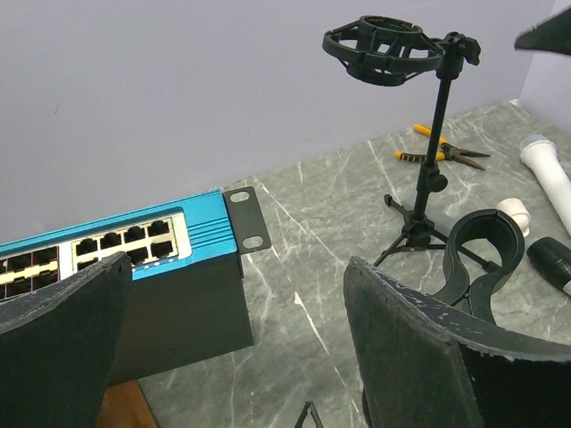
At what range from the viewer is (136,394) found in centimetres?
42.9

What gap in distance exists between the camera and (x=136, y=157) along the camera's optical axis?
617mm

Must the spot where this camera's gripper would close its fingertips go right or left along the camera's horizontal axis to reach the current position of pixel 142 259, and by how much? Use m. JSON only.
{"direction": "left", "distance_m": 0.062}

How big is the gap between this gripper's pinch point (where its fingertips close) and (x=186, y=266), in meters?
0.070

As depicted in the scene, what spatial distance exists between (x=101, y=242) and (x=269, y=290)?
346mm

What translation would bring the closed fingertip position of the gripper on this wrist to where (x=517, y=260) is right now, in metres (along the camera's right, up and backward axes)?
(0.169, -0.012, -0.113)

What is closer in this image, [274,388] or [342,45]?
[342,45]

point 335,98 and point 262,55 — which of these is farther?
point 335,98

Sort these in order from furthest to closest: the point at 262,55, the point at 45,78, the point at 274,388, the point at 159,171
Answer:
the point at 159,171, the point at 262,55, the point at 45,78, the point at 274,388

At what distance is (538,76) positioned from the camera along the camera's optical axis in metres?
0.814

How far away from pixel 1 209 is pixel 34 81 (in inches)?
8.88

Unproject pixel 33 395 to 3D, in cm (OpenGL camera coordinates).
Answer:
(-5.4, -3.9, -7.7)

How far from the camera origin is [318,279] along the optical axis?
545mm

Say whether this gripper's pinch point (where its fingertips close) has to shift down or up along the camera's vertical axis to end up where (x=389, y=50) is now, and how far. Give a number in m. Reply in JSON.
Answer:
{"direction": "up", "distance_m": 0.147}

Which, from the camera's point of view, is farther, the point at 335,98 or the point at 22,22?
the point at 335,98

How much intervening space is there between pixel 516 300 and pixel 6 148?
2.393 feet

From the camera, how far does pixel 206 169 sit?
682mm

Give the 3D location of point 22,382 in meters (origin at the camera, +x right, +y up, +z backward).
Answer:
(-0.053, -0.034, -0.073)

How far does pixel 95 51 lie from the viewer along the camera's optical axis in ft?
1.648

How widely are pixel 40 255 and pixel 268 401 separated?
313 mm

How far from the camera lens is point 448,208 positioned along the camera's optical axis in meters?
0.632

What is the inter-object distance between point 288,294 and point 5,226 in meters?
0.484

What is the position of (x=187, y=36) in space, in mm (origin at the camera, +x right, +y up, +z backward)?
(-139, 253, -537)

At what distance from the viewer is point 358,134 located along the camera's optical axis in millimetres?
765

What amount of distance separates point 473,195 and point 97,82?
23.81 inches

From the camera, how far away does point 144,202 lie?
0.674m

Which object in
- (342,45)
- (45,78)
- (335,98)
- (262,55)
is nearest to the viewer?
(342,45)
